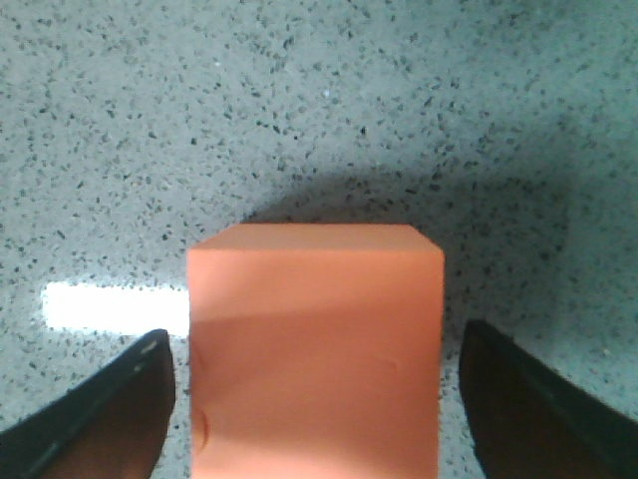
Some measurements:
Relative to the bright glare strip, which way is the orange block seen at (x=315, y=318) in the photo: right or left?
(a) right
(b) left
a

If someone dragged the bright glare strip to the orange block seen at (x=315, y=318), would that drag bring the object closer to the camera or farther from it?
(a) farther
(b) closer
b

